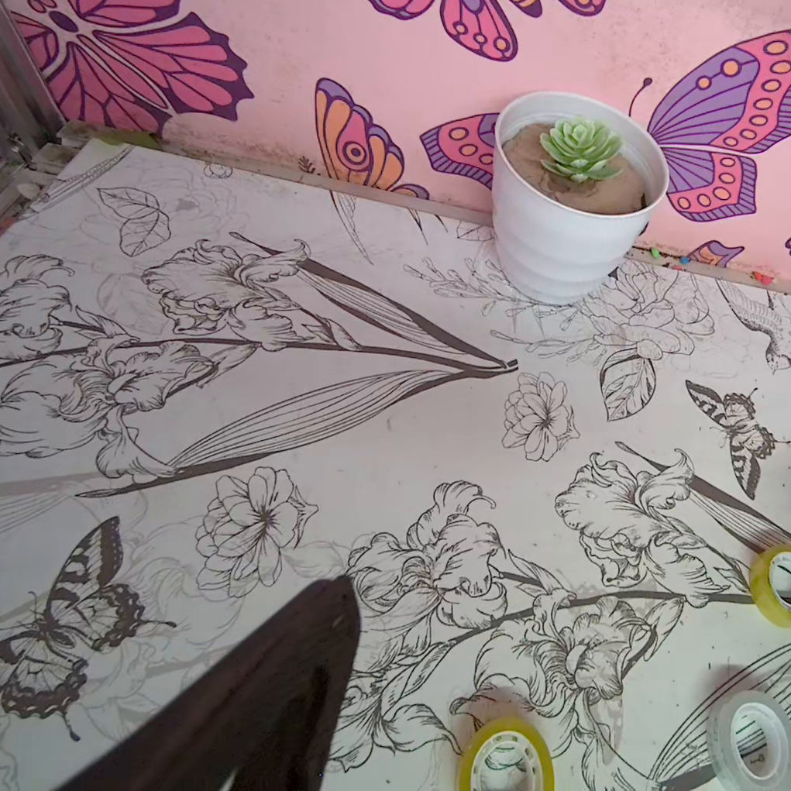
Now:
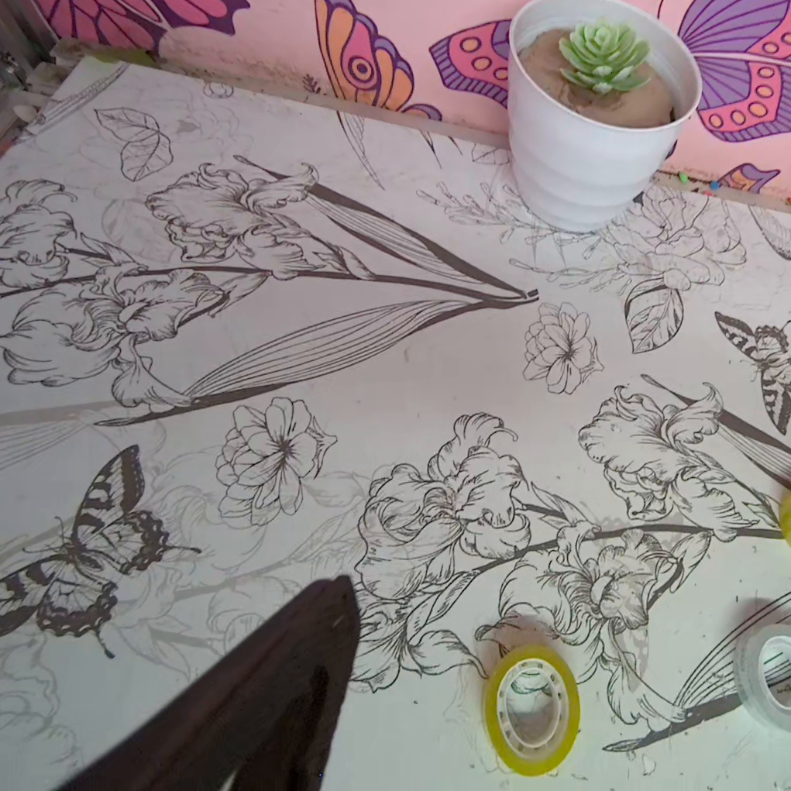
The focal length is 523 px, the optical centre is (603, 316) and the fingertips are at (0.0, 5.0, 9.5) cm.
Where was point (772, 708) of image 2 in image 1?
[745, 779]
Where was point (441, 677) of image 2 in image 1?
[415, 754]
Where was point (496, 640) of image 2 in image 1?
[470, 713]
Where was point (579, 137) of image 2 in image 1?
[557, 221]
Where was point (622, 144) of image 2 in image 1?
[597, 228]
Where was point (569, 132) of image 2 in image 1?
[548, 216]
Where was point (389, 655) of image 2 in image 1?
[362, 731]
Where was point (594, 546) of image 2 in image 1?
[569, 614]
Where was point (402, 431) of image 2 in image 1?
[382, 500]
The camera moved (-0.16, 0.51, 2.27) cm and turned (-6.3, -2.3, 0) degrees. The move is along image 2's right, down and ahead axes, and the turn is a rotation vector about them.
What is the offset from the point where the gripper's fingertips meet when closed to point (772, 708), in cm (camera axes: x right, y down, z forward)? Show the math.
Same point in image 1: (745, 779)
Lens distortion: small, but non-square pixels can throw off triangulation
Estimated depth ~ 27.2 cm
Right of the camera ~ 8.9 cm
Down from the camera ~ 19.2 cm
Offset = (right, down, depth) - fingertips = (8.9, 19.2, 27.2) - (0.0, 5.0, 9.5) = (8.9, 14.2, 17.7) cm
Would the fingertips close on that exact spot? no
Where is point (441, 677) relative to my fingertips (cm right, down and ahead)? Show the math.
Same point in image 1: (415, 754)
Lens distortion: small, but non-square pixels can throw off triangulation
Estimated depth ~ 25.8 cm
Right of the camera ~ -7.9 cm
Down from the camera ~ 16.7 cm
Offset = (right, down, depth) - fingertips = (-7.9, 16.7, 25.8) - (0.0, 5.0, 9.5) = (-7.9, 11.7, 16.3) cm
Would the fingertips close on that exact spot? no
